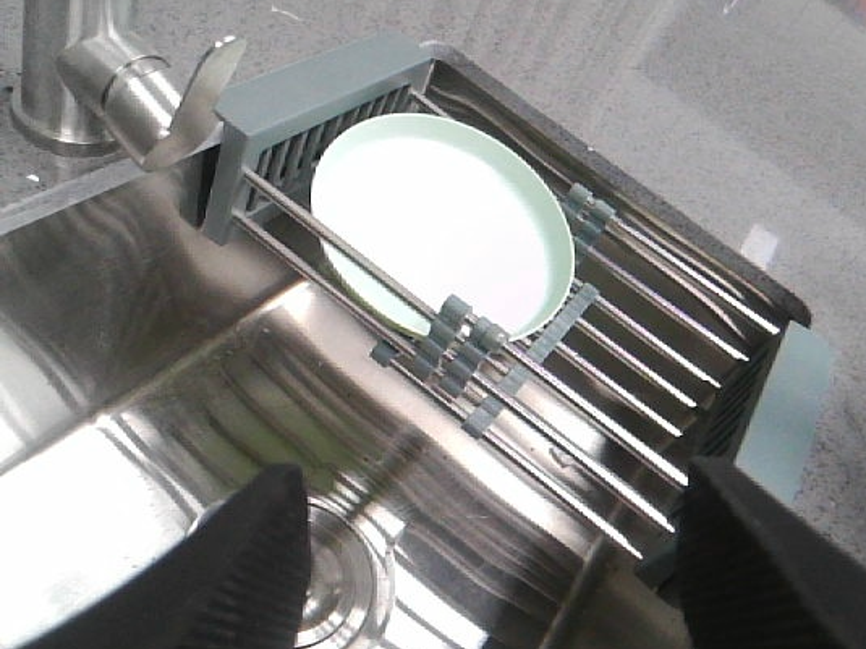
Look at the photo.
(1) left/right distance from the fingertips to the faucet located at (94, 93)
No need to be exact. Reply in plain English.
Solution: The left/right displacement of the faucet located at (94, 93) relative to the tool tip is 17 cm left.
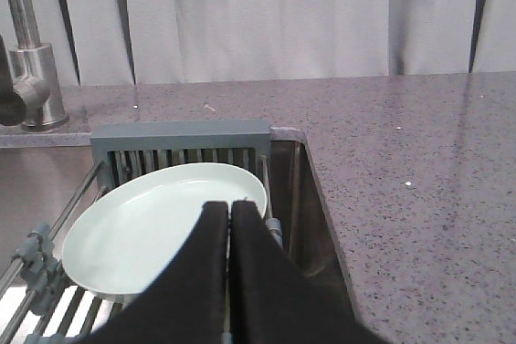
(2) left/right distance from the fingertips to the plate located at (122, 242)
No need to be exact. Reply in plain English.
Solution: The left/right displacement of the plate located at (122, 242) relative to the tool tip is 9 cm left.
